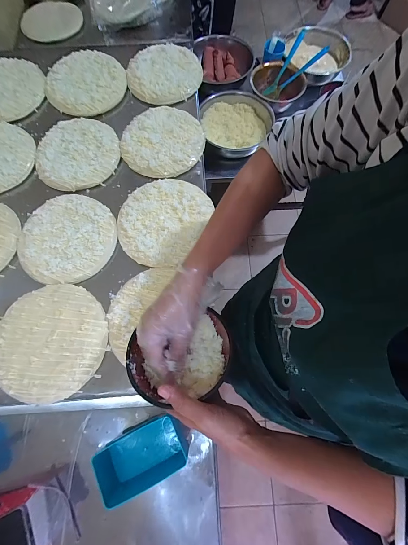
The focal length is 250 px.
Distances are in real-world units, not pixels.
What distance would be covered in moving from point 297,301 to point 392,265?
95 mm

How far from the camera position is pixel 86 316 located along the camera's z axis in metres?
0.462

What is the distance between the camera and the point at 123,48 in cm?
86.5

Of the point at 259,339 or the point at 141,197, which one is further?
the point at 141,197

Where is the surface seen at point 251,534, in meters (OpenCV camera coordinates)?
(0.193, 1.060, 1.020)

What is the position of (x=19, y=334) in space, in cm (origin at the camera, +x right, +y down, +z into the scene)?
(-33.2, 11.1, 45.2)

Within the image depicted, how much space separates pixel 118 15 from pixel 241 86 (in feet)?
1.628

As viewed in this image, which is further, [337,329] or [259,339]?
[259,339]

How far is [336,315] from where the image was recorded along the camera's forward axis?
0.221m

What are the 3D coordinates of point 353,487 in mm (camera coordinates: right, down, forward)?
(153, 220, 258)

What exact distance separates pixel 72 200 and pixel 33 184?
5.81 inches

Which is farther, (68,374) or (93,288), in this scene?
(93,288)

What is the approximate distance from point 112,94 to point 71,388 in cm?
69.7

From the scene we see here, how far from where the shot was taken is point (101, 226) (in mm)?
532

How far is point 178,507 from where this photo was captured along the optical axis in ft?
1.456

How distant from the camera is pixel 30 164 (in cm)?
60.1

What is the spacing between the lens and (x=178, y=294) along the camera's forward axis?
305 mm

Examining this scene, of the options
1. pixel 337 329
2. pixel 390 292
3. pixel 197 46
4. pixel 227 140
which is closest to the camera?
pixel 390 292

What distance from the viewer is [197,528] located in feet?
1.434

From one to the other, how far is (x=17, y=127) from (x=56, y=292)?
18.09 inches

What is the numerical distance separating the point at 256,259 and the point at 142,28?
3.363 feet

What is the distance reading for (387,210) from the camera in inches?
7.50

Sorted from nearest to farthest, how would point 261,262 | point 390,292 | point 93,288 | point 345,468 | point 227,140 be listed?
point 390,292 < point 345,468 < point 93,288 < point 227,140 < point 261,262
